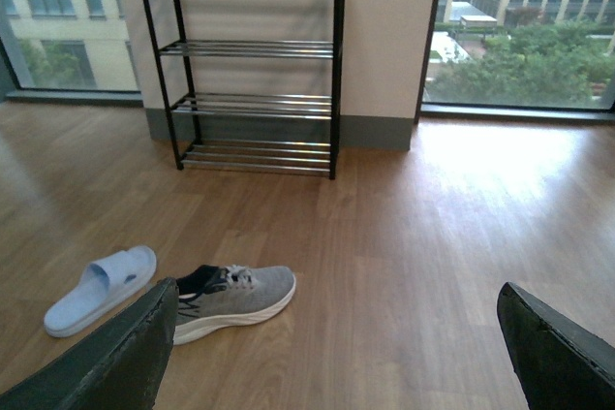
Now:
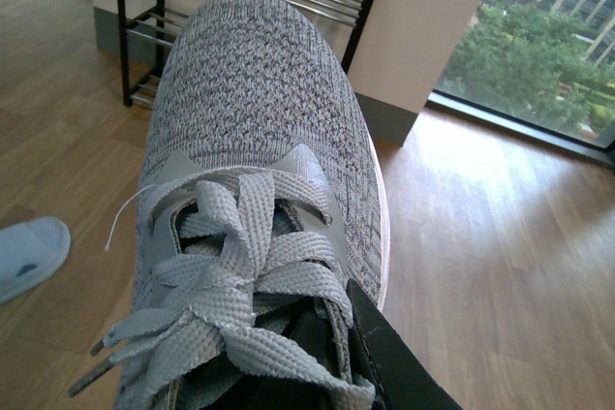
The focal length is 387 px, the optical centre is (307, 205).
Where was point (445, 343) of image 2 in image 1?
hidden
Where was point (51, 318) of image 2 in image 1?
hidden
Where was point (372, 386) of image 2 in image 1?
on the gripper
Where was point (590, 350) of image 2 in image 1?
out of view
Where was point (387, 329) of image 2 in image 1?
on the gripper
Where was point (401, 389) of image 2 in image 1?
on the gripper
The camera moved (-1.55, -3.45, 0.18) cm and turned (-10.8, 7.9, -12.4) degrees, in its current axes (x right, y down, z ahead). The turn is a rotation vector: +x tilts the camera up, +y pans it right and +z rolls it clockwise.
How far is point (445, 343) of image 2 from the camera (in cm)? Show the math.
Same point in image 1: hidden, so can't triangulate
Estimated depth ~ 74.6 cm
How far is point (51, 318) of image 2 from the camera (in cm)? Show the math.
Same point in image 1: hidden, so can't triangulate
Estimated depth ~ 58.7 cm
